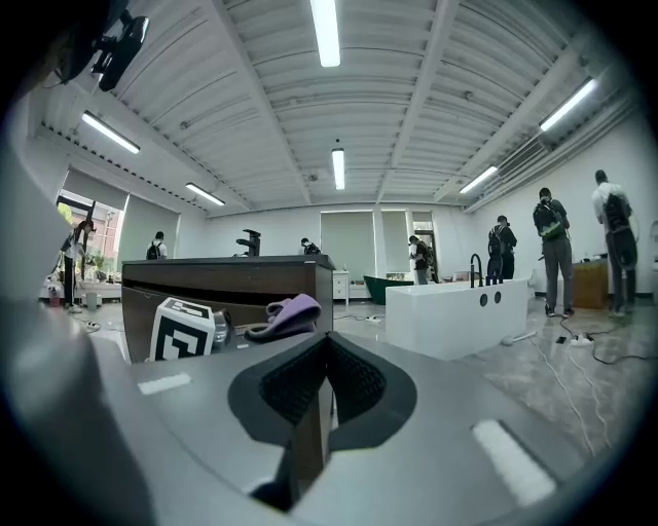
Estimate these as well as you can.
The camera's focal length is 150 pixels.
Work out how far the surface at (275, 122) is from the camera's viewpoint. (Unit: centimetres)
around 174cm

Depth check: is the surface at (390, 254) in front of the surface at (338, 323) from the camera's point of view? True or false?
false

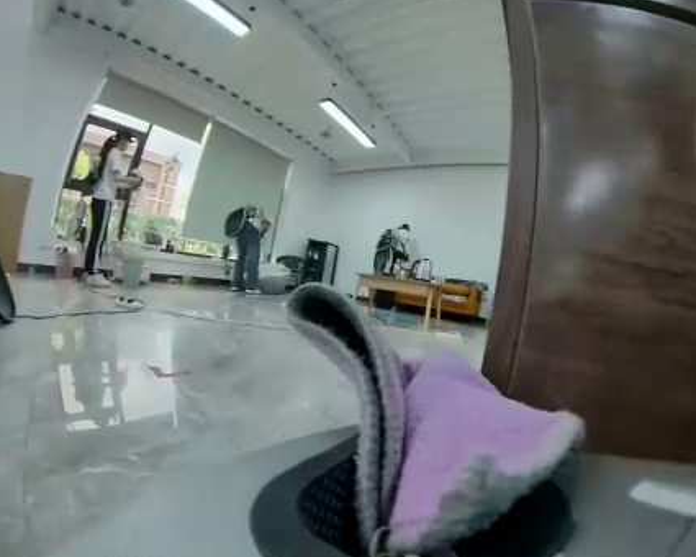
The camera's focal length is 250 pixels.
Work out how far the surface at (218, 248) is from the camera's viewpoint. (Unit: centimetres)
around 401cm

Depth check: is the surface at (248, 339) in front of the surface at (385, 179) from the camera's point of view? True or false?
true

